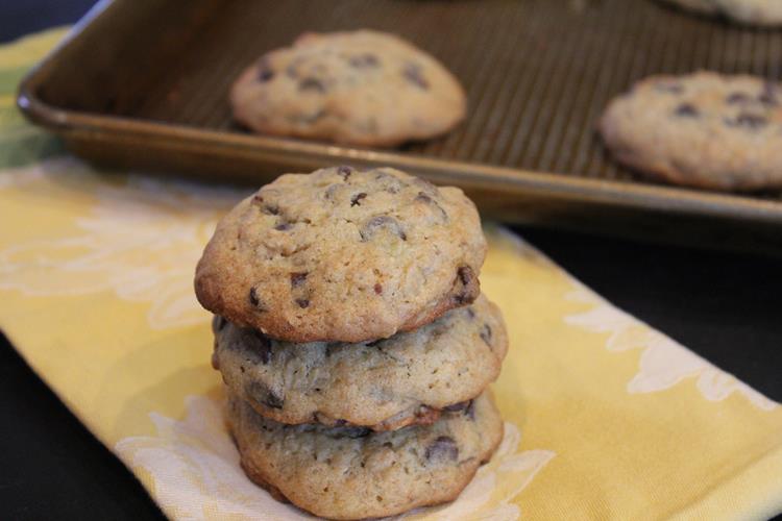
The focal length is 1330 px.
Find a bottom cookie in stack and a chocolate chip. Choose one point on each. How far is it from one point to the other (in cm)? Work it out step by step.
Bottom cookie in stack: pixel (365, 412), depth ≈ 33.0 cm
Chocolate chip: pixel (381, 225), depth ≈ 33.4 cm
Difference across the image ≈ 4.6 cm
Depth difference = 33.4 - 33.0 = 0.4 cm
Straight-line distance = sqrt(difference across the image^2 + depth difference^2) = sqrt(4.6^2 + 0.4^2) = 4.6 cm
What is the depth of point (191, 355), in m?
0.40
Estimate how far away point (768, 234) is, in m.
0.42
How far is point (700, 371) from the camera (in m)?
0.38
